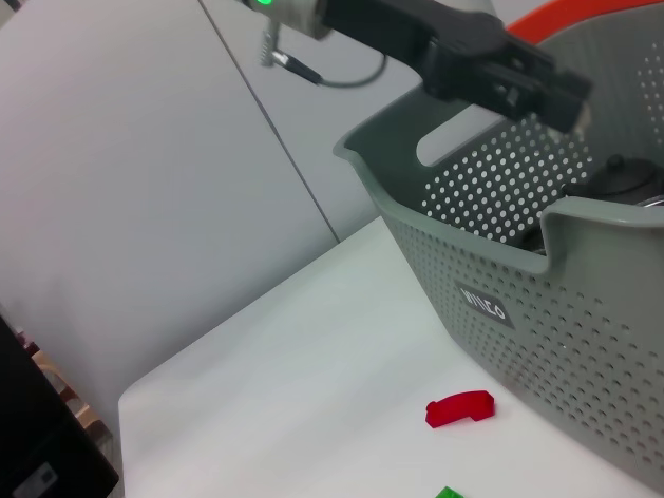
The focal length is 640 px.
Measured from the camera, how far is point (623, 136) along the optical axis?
0.565m

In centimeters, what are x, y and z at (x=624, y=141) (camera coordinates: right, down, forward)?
(25.8, -9.4, 56.7)

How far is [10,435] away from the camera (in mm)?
745

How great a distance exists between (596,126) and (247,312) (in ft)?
1.555

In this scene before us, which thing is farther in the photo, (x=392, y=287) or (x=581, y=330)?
(x=392, y=287)

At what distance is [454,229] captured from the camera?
0.352m

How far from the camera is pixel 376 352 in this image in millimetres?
597

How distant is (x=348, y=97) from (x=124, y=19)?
0.294 metres

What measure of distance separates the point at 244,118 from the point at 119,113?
5.92 inches

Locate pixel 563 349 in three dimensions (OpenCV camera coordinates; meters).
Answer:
(0.116, 0.051, 0.322)

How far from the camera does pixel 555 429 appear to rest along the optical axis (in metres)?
0.414

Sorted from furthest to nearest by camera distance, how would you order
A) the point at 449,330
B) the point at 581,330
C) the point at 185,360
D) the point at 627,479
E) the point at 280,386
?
the point at 185,360 → the point at 280,386 → the point at 449,330 → the point at 627,479 → the point at 581,330

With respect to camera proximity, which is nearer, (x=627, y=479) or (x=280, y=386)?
(x=627, y=479)

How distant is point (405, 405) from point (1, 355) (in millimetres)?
487

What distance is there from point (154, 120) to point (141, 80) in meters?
0.048

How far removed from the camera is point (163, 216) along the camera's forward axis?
0.819 meters

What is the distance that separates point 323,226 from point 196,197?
181 millimetres

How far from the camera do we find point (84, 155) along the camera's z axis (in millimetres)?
770

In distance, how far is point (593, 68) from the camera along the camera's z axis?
1.795 ft

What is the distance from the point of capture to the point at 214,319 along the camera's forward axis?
0.876 meters

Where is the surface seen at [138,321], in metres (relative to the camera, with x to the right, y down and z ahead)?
(-0.252, 0.094, 0.838)

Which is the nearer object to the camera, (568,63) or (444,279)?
(444,279)

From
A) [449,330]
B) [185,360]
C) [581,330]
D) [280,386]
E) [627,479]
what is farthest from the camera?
[185,360]
